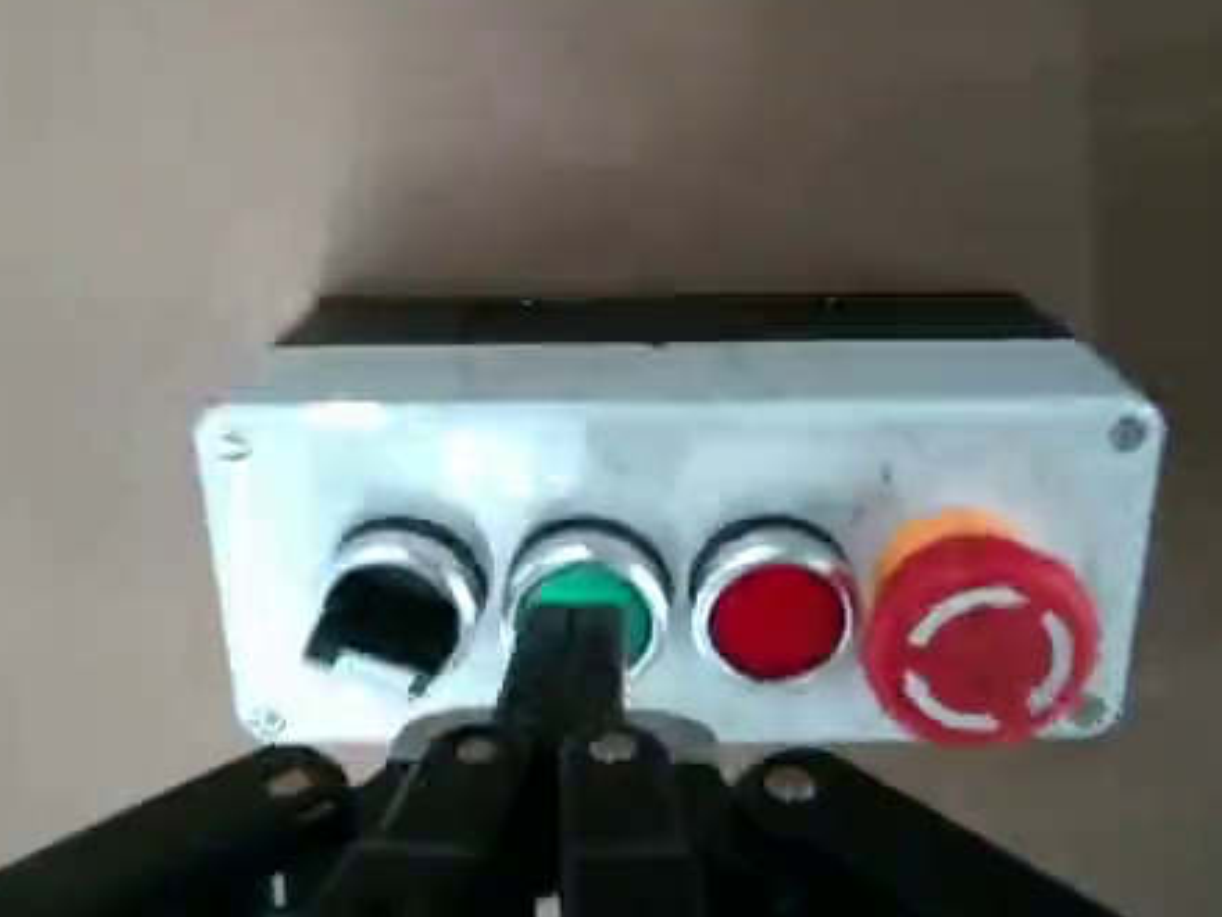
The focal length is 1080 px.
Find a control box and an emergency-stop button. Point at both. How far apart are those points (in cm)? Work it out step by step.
Control box: at (856, 518), depth ≈ 18.9 cm
Emergency-stop button: at (984, 629), depth ≈ 17.4 cm
Offset across the image ≈ 2.3 cm
Depth offset = 18.9 - 17.4 = 1.5 cm
Distance = √(offset across the image² + depth offset²) = √(2.3² + 1.5²) = 2.7 cm
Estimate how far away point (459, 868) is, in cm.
8.7
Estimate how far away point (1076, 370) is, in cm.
19.8
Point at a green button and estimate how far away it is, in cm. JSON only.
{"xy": [595, 582], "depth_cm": 18.5}
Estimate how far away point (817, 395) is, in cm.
19.0
